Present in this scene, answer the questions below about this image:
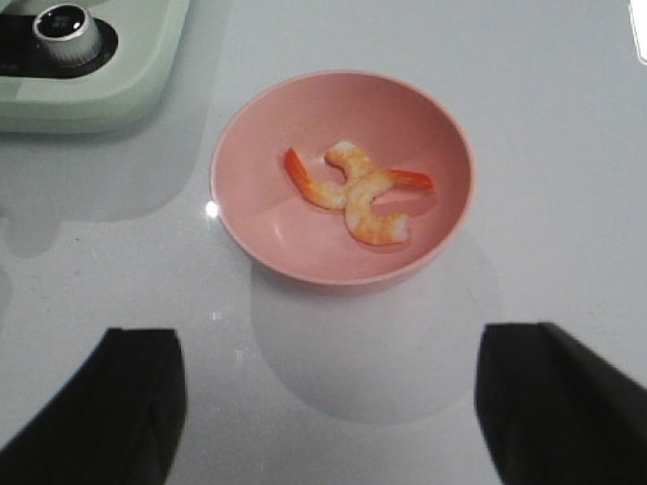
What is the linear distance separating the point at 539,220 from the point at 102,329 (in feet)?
0.831

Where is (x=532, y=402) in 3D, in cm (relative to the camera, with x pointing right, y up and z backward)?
(3.0, -2.3, -9.3)

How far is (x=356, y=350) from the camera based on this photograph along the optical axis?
1.099 ft

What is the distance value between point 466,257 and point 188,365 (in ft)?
0.536

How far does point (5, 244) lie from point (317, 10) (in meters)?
0.268

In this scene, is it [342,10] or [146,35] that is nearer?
[146,35]

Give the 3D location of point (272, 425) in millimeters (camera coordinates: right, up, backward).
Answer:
(-25, -89, -317)

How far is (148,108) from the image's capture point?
0.381 metres

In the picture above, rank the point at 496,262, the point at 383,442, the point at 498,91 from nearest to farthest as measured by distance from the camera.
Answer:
the point at 383,442 < the point at 496,262 < the point at 498,91

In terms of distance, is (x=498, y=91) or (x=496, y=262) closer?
(x=496, y=262)

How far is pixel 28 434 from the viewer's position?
8.5 cm

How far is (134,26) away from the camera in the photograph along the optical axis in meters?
0.374

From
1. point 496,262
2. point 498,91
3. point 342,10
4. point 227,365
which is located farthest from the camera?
point 342,10

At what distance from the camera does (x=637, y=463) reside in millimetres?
79

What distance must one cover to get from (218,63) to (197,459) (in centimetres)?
26.4

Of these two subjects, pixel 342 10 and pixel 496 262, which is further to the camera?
pixel 342 10

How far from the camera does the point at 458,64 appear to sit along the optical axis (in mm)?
434

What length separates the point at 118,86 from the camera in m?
0.352

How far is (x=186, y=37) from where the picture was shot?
0.453 metres

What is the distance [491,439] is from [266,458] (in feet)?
0.723

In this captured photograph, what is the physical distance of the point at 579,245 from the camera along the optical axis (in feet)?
1.186

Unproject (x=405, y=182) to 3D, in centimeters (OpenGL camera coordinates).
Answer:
(4.6, 3.4, -35.7)

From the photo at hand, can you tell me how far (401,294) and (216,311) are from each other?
102mm
